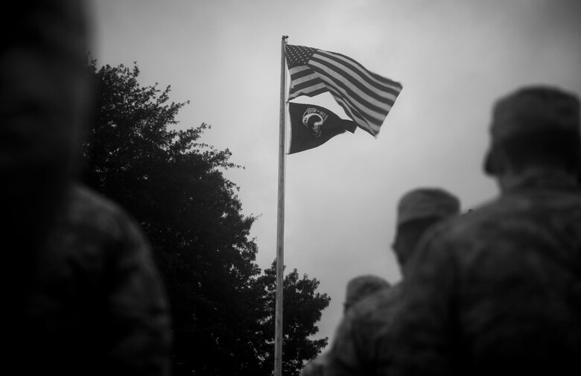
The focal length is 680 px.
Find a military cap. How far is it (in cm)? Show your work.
Pixel: (532, 116)
Opposite edges: (490, 132), (578, 99)
Apparent size = sqrt((578 - 490)^2 + (132 - 99)^2) = 94 px
Real size ≈ 19.0 cm
Distance = focal length * real size / apparent size = 680 * 19.0 / 94 = 137.4 cm
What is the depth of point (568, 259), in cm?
122.5
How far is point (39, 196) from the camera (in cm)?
90.3
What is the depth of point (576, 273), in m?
1.219
